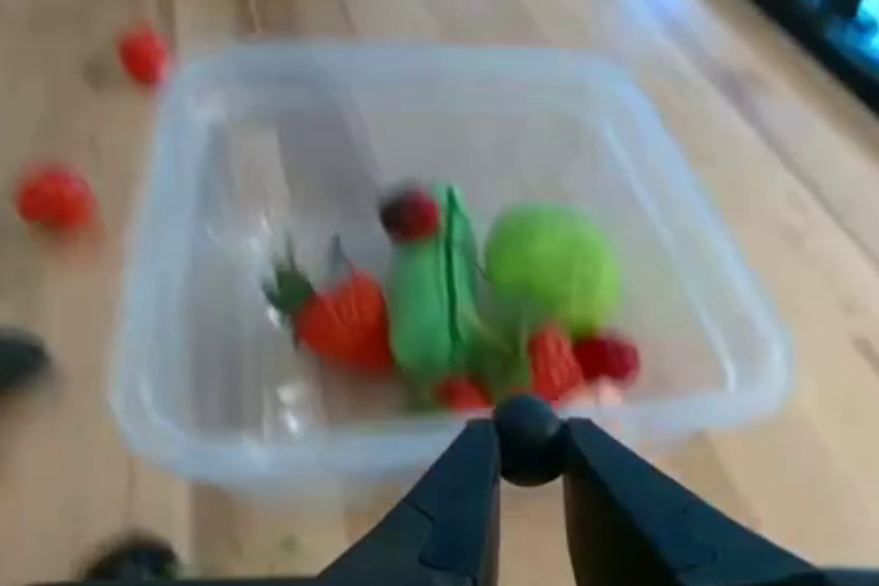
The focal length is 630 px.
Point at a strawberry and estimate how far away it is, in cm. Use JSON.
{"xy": [549, 346], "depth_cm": 19.3}
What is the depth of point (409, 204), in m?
0.222
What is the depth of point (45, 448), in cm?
19.4
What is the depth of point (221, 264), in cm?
22.2
